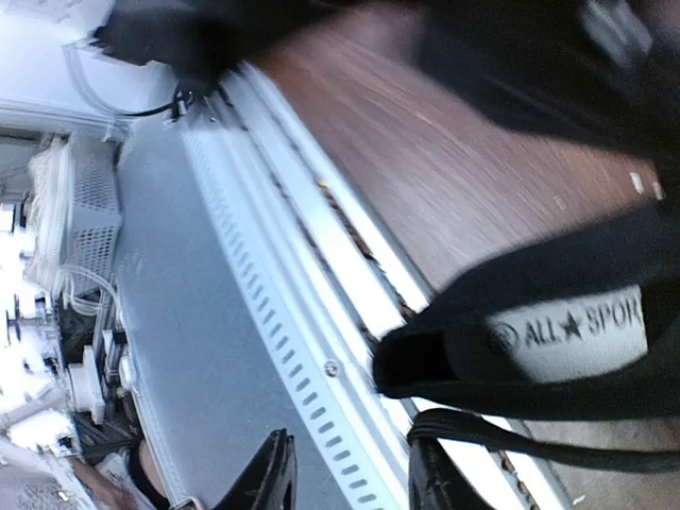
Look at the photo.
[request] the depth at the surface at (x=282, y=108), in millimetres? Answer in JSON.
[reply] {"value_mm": 262}
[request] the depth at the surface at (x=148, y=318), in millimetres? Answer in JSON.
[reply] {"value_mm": 450}
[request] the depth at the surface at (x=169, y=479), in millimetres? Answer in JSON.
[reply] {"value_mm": 439}
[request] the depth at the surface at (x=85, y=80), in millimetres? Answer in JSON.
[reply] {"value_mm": 466}
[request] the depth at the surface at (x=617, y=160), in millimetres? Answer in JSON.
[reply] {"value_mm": 115}
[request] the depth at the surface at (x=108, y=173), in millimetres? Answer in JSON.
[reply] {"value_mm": 615}
